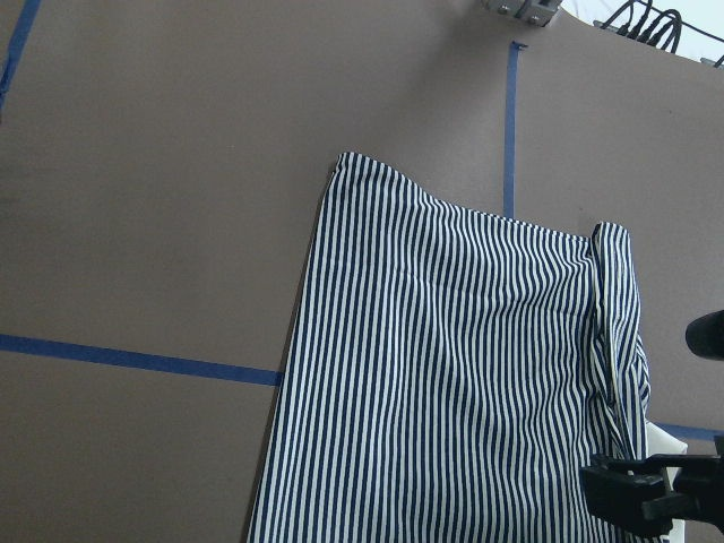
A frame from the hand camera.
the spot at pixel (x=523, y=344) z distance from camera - 423 millimetres
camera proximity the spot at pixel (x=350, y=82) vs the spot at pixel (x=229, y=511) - the spot at pixel (x=229, y=511)
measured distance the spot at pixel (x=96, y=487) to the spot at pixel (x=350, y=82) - 354 millimetres
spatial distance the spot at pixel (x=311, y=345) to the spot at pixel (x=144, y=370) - 112 millimetres
